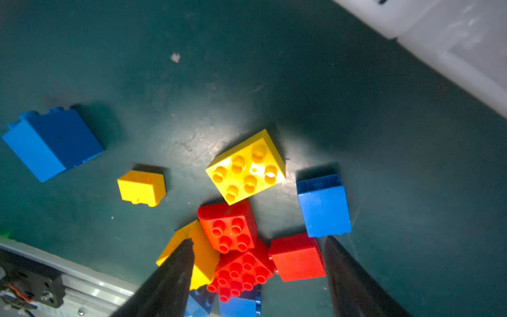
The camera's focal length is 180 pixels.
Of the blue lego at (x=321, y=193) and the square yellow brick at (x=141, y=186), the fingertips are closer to the blue lego.
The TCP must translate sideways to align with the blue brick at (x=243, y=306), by 0.4 in left.
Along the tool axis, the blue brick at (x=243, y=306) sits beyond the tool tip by 1.4 in.
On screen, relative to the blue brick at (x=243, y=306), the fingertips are higher.
